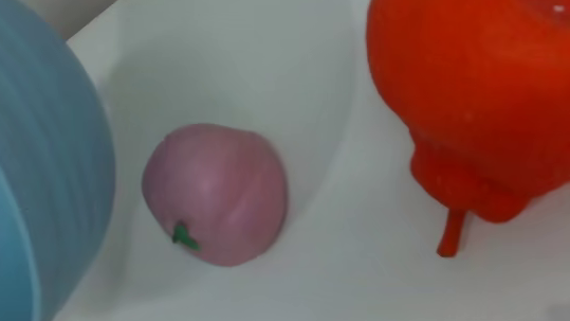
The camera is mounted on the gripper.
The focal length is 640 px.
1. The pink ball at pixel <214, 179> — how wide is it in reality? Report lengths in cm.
Just about 6.3 cm.
